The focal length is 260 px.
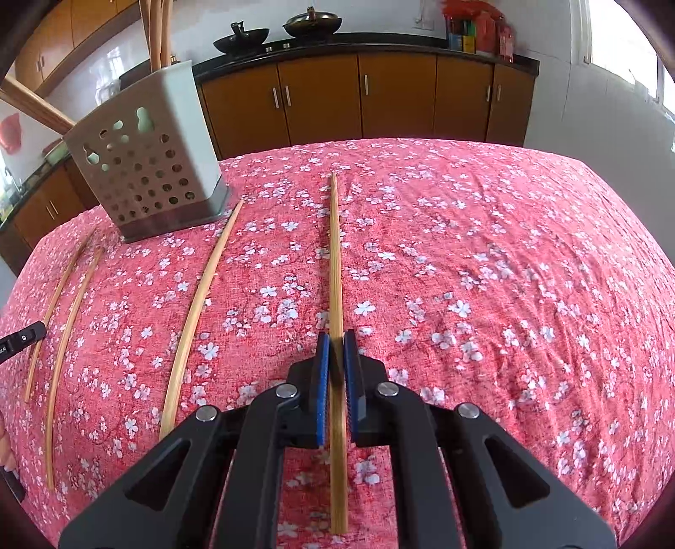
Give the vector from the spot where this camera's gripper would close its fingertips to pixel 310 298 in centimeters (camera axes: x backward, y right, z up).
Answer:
(-2.3, -1.7, 2.3)

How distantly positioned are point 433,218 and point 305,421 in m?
0.17

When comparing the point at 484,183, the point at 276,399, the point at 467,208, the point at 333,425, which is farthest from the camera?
the point at 484,183

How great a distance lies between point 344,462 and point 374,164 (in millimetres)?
261

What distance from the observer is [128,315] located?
15.0 centimetres

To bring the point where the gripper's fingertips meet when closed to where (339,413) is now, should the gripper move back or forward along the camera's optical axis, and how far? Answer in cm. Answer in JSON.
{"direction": "back", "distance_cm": 2.3}

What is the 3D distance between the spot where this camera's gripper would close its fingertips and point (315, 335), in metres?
0.01

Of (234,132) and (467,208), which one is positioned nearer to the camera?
(467,208)

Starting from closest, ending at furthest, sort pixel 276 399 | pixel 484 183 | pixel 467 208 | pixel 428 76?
pixel 276 399 → pixel 467 208 → pixel 484 183 → pixel 428 76

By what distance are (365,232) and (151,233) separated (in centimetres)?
20.9

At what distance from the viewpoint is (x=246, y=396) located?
0.376 ft

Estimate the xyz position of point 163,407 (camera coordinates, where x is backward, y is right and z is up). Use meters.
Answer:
(-0.108, -0.098, -0.075)

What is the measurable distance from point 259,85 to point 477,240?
4.122 feet

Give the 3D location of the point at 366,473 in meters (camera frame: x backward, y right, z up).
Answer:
(-0.088, 0.013, -0.086)

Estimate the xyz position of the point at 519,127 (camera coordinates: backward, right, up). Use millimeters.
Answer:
(-1202, 1213, 976)

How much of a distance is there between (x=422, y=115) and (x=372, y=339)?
1.45 m

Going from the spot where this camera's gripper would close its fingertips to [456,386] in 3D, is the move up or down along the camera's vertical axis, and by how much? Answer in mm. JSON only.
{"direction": "down", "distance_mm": 18}

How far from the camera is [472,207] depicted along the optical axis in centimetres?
20.1

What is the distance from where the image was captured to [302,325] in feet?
0.46

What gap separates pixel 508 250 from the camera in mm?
165

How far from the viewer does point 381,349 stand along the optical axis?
12.8 centimetres

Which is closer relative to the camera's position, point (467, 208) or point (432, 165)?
point (467, 208)

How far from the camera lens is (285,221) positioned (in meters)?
0.20

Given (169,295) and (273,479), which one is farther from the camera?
(169,295)

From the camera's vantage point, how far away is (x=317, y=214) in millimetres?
204

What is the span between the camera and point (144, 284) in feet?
0.56

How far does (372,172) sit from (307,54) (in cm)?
111.3
